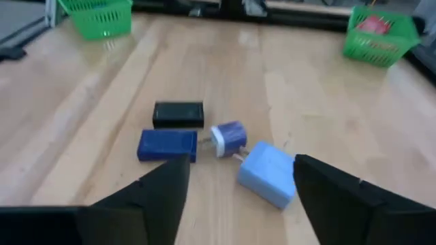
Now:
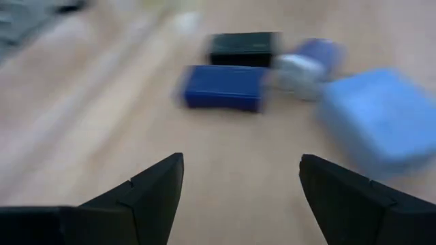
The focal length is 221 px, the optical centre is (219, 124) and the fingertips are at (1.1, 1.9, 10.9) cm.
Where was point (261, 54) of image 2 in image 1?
[193, 121]
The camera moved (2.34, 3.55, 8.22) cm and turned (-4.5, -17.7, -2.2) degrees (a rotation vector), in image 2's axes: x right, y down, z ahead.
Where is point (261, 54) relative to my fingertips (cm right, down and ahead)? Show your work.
Match in image 1: (193, 121)
Lens distortion: small
With the camera's turn undone = (193, 121) rotated by (4.5, 17.7, 2.2) degrees = (262, 104)
Shift in y = 104 - 54 = 50 px
Pixels from centre = 104 - 124 = -20 px
Depth = (focal length × move down - pixels from centre × move ahead) / shift = (221 × 3.55 - (-20) × 8.22) / 50 = (784.55 - (-164.4)) / 50 = 948.95 / 50 = 19.0 cm
Right of the camera = (x - centre x) × depth / focal length = (261 - 219) × 19.0 / 221 = 3.6 cm
Down from the camera = (y - centre y) × depth / focal length = (54 - 124) × 19.0 / 221 = -6.0 cm
Offset = (right, down, depth) - fingertips = (3.6, -6.0, 19.0) - (1.1, 1.9, 10.9) = (2.5, -7.9, 8.1) cm
Would the fingertips close on that exact spot? no
